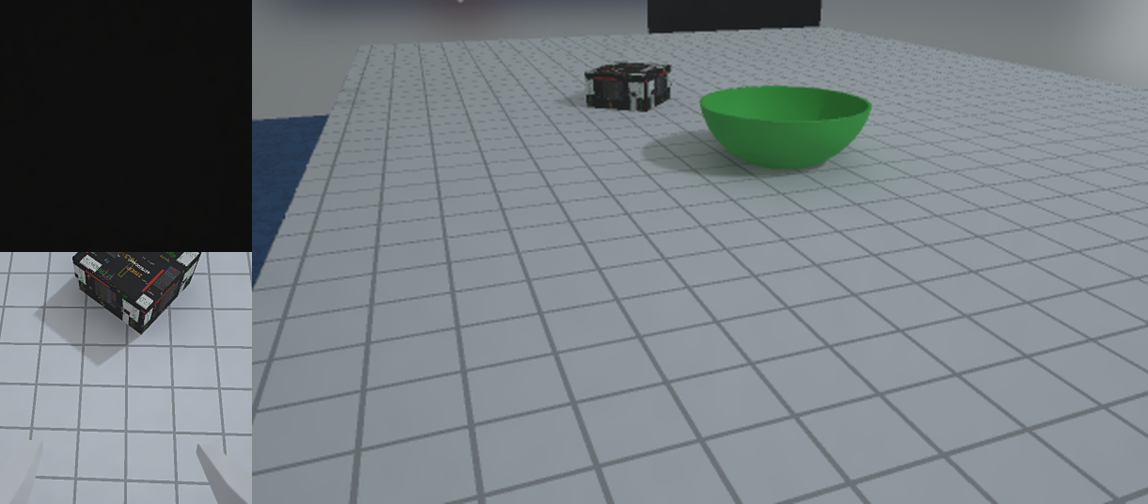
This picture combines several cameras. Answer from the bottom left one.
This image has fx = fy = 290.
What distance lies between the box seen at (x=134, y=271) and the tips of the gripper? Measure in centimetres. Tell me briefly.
Approximately 19.9cm.

